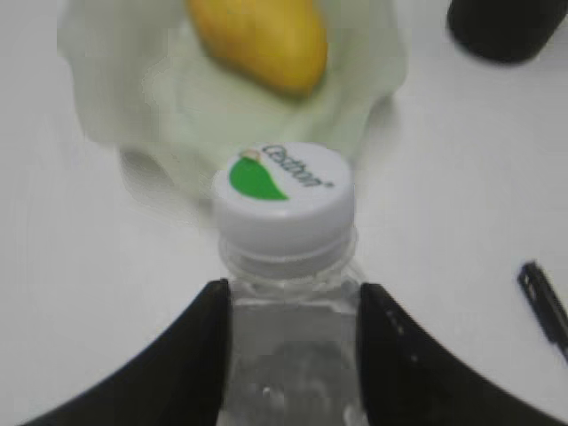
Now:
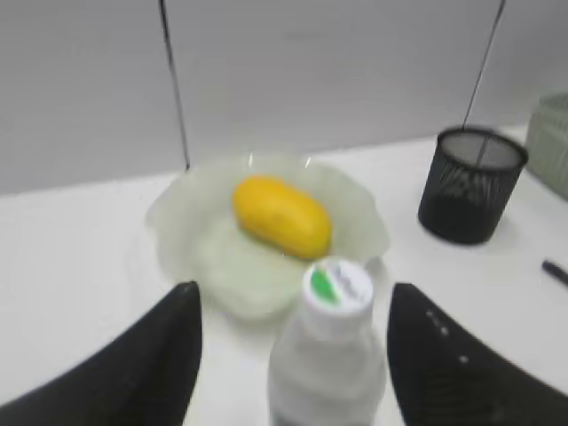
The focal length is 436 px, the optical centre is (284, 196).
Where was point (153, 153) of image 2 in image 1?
out of view
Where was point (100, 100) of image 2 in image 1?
out of view
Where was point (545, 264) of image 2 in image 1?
out of view
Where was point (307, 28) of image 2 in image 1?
out of view
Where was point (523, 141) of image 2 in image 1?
out of view
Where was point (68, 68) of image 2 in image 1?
out of view
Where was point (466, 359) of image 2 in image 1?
on the gripper
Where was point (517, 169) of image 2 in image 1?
out of view
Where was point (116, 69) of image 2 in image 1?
out of view
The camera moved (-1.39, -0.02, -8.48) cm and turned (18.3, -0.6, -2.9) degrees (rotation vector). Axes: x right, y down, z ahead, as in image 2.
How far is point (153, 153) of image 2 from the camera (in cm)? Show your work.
In image 1: out of view, so can't triangulate
Depth by eye ~ 49.4 cm
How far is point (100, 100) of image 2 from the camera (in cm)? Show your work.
In image 1: out of view, so can't triangulate
Depth by eye ~ 44.1 cm
